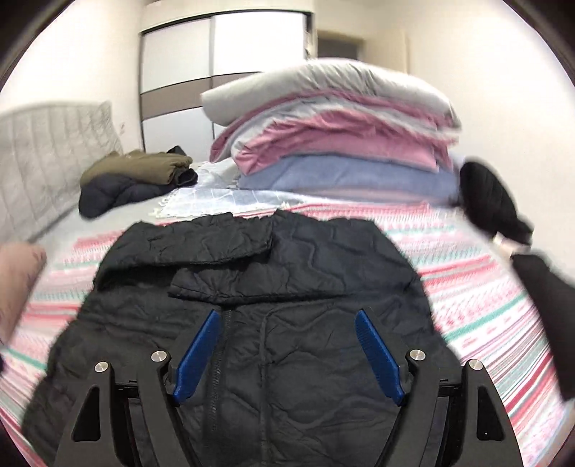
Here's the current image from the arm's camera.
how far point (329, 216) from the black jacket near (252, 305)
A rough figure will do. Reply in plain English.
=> Measured in 3D, the distance from point (329, 216) to the black jacket near (252, 305) is 32 centimeters.
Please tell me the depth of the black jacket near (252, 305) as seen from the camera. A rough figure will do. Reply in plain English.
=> The black jacket near (252, 305) is at a depth of 27 centimeters.
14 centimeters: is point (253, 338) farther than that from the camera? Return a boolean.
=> True
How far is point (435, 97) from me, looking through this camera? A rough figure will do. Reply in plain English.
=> Seen from the camera, point (435, 97) lies at a depth of 46 centimeters.
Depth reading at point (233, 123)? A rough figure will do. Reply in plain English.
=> The estimated depth of point (233, 123) from the camera is 58 centimeters.
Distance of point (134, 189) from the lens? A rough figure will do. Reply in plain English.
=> Relative to the camera, point (134, 189) sits at a depth of 60 centimeters.
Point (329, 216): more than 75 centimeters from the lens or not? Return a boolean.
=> False
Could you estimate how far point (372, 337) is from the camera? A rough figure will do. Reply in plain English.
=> The distance between the lens and point (372, 337) is 9 centimeters.
